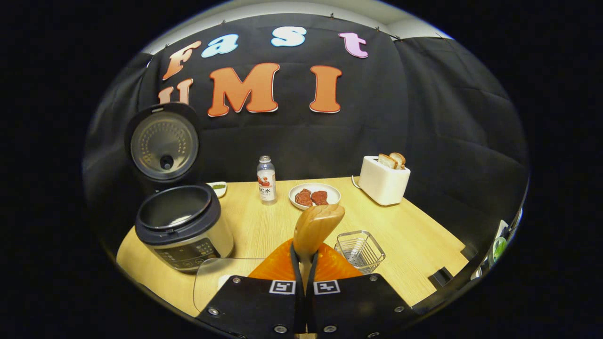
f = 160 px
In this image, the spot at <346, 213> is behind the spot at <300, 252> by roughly 38 cm.
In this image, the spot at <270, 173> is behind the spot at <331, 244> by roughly 17 cm.
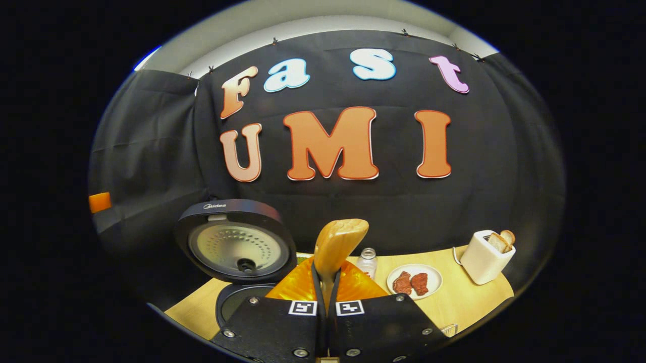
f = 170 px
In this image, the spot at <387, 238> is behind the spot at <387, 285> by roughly 22 cm.
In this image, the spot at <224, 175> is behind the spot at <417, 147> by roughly 31 cm.
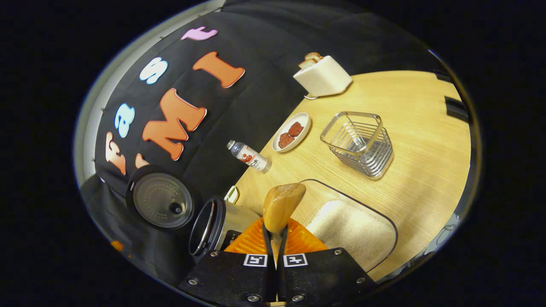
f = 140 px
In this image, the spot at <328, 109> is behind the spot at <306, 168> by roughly 9 cm.
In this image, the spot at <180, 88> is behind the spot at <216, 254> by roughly 46 cm.
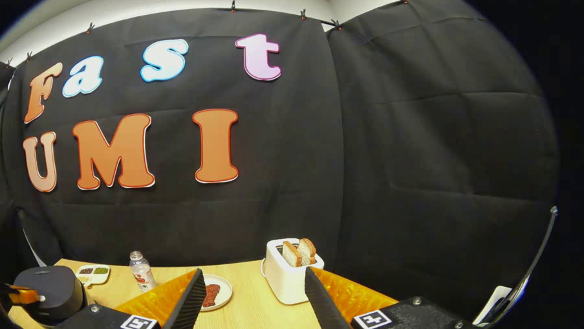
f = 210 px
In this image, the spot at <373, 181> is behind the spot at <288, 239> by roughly 18 cm.
